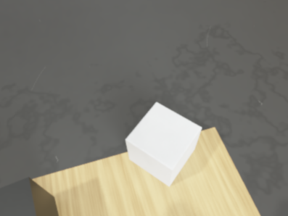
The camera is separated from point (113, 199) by 19 cm.
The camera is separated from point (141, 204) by 19 cm.
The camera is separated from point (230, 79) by 25 cm.
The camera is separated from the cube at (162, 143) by 17 cm.
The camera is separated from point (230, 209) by 18 cm.
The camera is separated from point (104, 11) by 31 cm.
